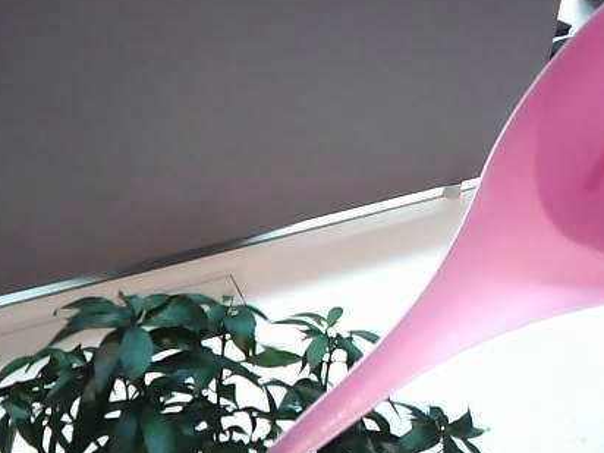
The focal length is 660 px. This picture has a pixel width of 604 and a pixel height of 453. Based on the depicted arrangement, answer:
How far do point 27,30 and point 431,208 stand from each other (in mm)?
524

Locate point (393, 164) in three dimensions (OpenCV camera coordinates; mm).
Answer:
(114, -76, 845)

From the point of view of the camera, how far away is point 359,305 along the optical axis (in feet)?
2.39

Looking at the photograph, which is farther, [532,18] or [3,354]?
[532,18]

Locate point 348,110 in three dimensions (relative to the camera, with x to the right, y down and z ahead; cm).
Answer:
(5.2, -13.3, 78.1)

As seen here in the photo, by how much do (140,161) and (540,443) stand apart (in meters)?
0.48

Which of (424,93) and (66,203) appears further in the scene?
(424,93)

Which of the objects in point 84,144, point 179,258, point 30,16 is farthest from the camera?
point 179,258

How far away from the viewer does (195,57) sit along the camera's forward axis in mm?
682

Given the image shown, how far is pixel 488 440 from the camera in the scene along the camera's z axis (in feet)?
1.89

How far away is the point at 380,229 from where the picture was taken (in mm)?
848

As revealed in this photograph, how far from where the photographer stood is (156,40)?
2.161 feet

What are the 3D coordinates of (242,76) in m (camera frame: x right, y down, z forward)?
(-0.063, -0.157, 0.711)

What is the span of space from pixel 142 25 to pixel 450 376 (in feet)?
1.47

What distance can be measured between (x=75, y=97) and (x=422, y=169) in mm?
436

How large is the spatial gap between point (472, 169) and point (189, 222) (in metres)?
0.38

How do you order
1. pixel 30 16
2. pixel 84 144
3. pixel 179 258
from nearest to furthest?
1. pixel 30 16
2. pixel 84 144
3. pixel 179 258

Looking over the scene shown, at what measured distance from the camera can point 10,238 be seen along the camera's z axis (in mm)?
705

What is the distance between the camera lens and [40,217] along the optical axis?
0.71 metres

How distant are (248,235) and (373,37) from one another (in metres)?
0.27

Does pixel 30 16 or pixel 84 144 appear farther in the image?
pixel 84 144

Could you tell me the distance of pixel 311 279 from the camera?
2.524ft

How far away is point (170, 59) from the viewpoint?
673mm
